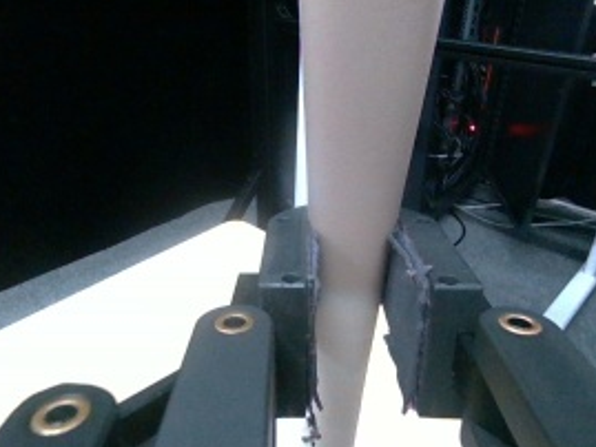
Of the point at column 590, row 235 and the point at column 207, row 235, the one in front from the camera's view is the point at column 207, row 235.
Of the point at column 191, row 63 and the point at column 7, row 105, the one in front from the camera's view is the point at column 7, row 105.
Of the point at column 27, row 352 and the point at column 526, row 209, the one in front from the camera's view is the point at column 27, row 352.
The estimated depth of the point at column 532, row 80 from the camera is 1.7 metres.
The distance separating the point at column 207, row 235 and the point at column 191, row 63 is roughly 1.1 metres.
